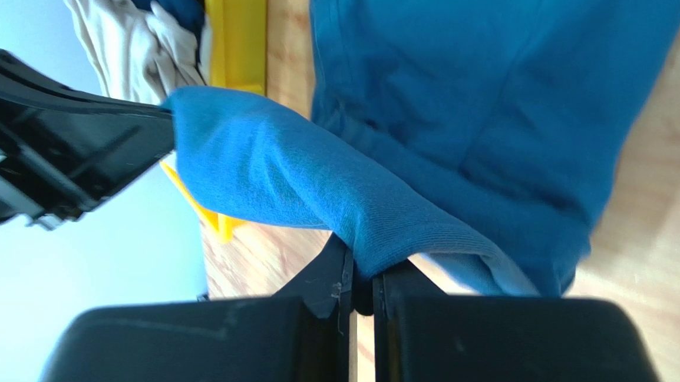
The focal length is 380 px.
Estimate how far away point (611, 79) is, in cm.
16.6
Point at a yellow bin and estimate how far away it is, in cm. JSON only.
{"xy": [241, 67], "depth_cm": 37.9}
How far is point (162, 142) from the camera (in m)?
0.25
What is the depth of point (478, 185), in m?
0.22
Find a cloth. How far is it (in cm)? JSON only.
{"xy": [487, 73], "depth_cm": 21.1}
